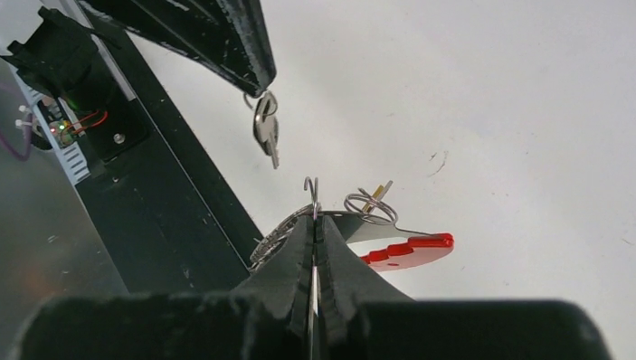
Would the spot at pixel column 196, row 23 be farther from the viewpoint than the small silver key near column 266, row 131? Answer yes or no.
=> no
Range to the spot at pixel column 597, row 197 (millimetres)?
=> approx. 478 mm
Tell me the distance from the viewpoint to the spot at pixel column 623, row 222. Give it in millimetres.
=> approx. 467 mm
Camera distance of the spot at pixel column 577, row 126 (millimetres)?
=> approx. 508 mm
